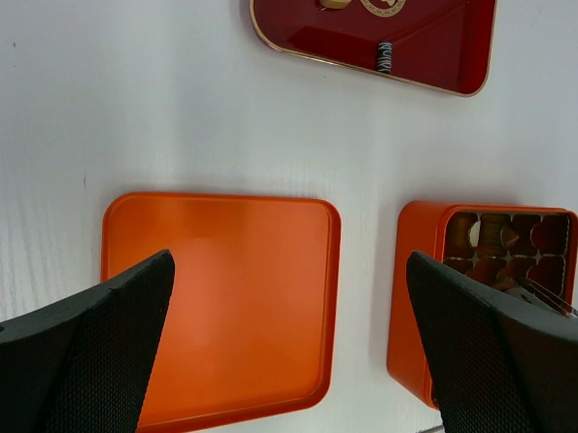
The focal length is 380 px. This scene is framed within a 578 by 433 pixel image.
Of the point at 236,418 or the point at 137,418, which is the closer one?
the point at 137,418

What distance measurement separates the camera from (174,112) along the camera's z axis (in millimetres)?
281

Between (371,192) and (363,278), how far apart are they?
0.080 meters

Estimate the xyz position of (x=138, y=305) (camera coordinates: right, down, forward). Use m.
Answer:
(-0.046, 0.027, 0.117)

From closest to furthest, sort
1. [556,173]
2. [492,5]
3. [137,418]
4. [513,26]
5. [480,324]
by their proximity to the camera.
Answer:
[480,324], [137,418], [492,5], [513,26], [556,173]

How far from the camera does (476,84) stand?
0.362 metres

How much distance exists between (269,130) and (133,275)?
8.35 inches

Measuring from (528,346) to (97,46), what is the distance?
29.3 cm

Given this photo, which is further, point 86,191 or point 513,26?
point 513,26

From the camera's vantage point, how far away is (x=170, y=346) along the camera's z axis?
29.6cm

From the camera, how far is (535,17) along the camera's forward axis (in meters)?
0.404

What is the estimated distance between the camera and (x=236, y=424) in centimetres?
32.3

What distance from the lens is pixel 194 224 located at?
293 mm

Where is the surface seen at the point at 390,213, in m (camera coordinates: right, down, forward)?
(0.096, -0.003, 0.359)

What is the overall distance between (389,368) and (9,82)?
0.385 metres

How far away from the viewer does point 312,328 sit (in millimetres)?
340

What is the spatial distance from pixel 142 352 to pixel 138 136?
0.194 meters

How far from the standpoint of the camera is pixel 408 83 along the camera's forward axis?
0.341 m

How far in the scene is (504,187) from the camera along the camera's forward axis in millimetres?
410

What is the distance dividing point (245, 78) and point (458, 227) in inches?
9.23

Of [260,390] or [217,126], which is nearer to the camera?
[217,126]

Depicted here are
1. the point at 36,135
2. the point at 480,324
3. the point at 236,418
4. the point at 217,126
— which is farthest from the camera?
the point at 236,418

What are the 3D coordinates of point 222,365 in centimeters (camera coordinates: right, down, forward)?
(-5.4, 12.2, 31.3)
